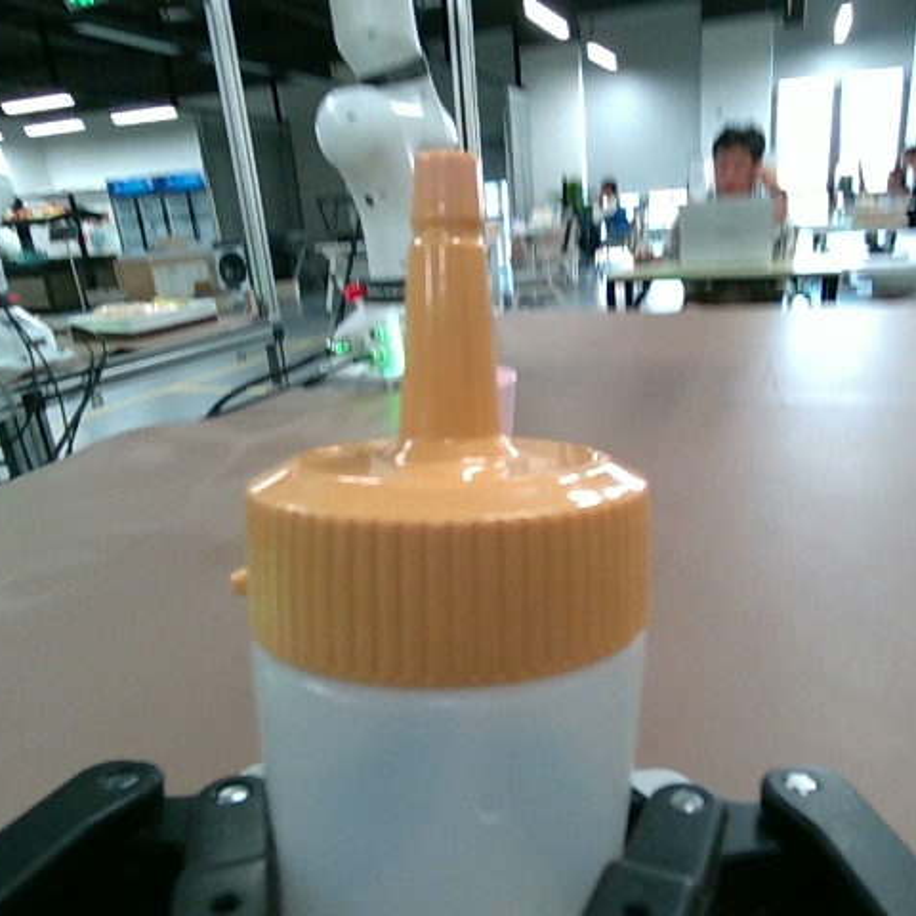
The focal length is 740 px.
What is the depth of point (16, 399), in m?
1.365
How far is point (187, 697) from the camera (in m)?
0.391
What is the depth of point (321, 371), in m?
1.102
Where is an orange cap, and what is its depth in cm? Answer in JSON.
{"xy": [455, 554], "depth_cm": 7.9}
